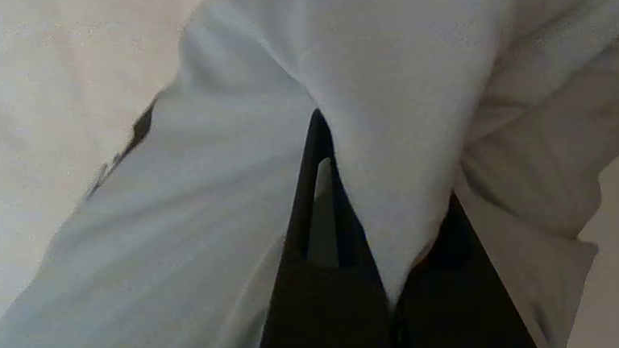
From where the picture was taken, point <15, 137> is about 439 mm away.
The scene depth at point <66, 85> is 452 mm.
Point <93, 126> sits 438 mm from the camera.
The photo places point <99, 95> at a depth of 448 mm.
